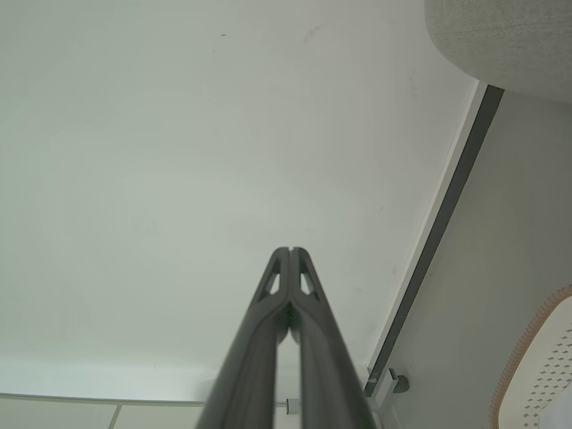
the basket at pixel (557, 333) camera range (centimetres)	35
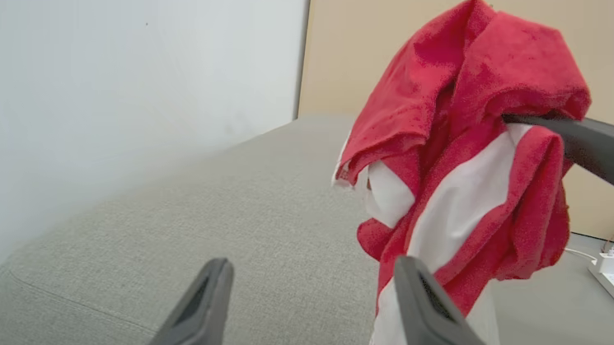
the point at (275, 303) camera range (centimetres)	37
